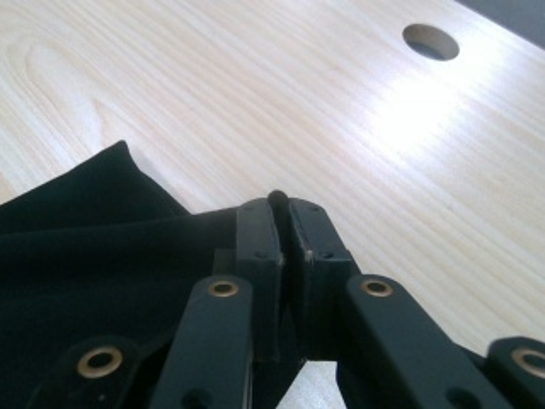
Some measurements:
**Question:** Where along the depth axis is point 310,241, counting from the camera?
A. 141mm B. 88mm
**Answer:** B. 88mm

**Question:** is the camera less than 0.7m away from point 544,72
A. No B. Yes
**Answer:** B. Yes

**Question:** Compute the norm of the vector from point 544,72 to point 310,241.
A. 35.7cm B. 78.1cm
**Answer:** A. 35.7cm

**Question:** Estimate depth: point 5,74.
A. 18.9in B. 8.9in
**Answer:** B. 8.9in

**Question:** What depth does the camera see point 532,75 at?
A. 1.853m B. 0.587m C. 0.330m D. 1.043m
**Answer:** C. 0.330m

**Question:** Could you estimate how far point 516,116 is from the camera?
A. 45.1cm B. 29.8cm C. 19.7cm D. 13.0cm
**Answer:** B. 29.8cm

